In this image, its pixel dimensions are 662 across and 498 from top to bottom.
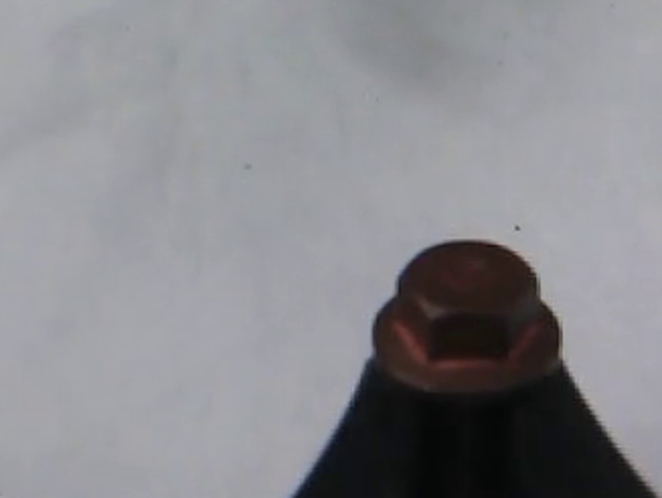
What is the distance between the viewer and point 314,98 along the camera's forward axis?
1.042 ft

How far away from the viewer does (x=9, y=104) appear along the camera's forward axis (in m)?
0.377

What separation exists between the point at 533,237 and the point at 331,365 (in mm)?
73

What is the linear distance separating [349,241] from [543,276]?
0.062 metres

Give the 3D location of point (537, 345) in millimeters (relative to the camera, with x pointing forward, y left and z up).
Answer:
(99, -20, -10)

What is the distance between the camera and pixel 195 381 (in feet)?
1.073

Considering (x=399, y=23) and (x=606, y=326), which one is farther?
(x=399, y=23)

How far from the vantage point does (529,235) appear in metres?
0.279

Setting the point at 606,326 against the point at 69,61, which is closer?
the point at 606,326

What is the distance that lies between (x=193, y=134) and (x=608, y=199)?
0.143 metres

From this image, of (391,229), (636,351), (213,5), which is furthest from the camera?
(213,5)

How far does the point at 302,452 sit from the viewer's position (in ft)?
1.006

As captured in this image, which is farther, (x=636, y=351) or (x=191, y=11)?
(x=191, y=11)

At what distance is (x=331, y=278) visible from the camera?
0.308 meters

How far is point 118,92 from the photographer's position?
35.5cm

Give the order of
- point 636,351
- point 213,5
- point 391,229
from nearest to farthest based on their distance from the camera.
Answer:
point 636,351 < point 391,229 < point 213,5

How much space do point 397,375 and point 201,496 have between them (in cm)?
23.5

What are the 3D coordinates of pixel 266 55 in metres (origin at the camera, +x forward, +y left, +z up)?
(0.328, 0.022, 0.064)

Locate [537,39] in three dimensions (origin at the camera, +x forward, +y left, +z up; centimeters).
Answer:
(28.3, -6.0, 6.1)

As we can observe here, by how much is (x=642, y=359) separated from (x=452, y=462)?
175 mm

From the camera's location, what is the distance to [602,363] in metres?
0.266

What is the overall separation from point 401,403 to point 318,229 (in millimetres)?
211

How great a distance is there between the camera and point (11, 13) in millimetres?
382
